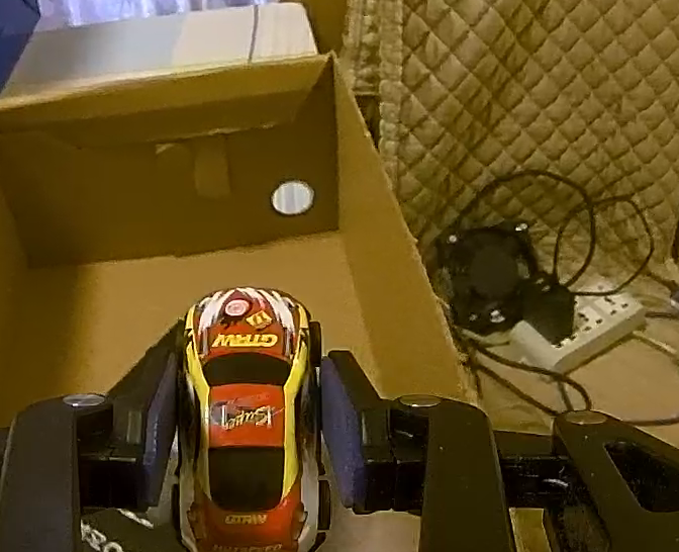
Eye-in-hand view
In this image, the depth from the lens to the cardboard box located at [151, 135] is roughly forty-one centimetres.
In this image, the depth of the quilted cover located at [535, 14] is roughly seventy-one centimetres.
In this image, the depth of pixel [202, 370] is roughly fourteen centimetres.
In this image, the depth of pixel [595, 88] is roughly seventy-seven centimetres.
